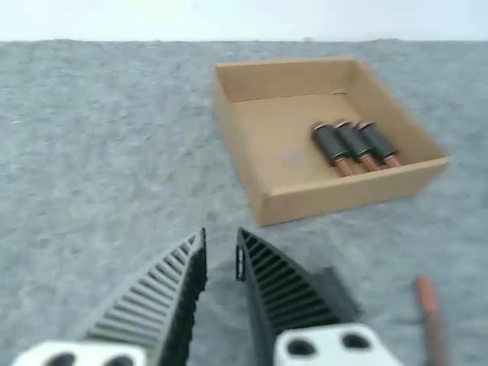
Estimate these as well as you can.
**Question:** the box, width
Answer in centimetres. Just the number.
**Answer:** 14.0

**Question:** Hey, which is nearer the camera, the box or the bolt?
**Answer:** bolt

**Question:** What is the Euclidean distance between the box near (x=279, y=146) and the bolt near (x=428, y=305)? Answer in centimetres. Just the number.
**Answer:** 14.6

